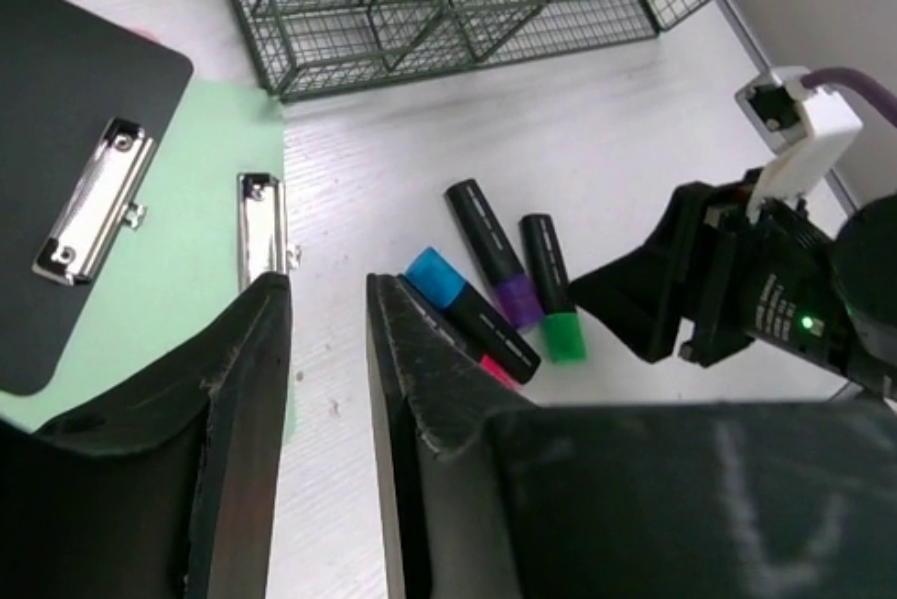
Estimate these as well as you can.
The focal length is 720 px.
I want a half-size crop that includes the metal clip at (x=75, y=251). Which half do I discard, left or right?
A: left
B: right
B: right

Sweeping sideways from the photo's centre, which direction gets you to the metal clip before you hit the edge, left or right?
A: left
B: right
A: left

